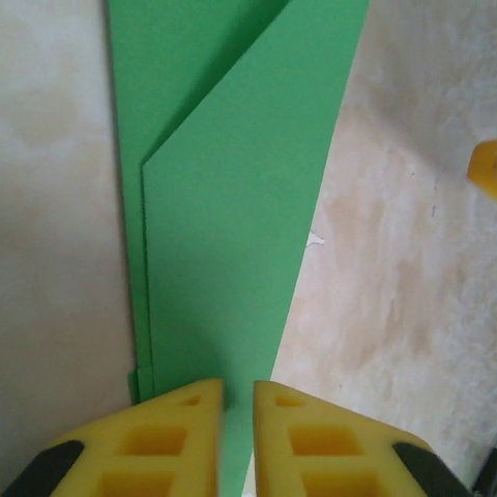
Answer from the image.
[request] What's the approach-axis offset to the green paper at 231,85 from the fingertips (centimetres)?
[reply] 1.9
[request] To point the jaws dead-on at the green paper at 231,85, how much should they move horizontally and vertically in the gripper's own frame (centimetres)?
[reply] left by 0.2; up by 6.6
